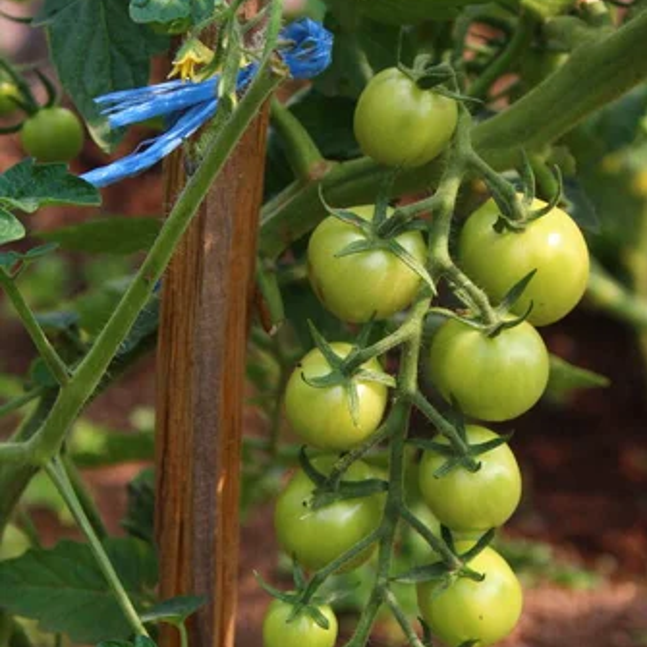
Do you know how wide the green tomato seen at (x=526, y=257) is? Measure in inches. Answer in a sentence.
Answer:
The green tomato seen at (x=526, y=257) is approximately 1.3 in in width.
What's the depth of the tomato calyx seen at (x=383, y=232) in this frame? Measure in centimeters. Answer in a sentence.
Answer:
Seen from the camera, the tomato calyx seen at (x=383, y=232) lies at a depth of 52.7 cm.
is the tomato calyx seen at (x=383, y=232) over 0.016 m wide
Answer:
Yes
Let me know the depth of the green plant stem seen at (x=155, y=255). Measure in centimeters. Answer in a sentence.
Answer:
The green plant stem seen at (x=155, y=255) has a depth from the camera of 51.1 cm.
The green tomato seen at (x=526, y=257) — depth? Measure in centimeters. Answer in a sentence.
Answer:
The distance from the camera to the green tomato seen at (x=526, y=257) is 53.4 cm.
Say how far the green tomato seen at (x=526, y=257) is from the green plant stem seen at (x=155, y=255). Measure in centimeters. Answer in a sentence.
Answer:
The distance of the green tomato seen at (x=526, y=257) from the green plant stem seen at (x=155, y=255) is about 9.1 cm.
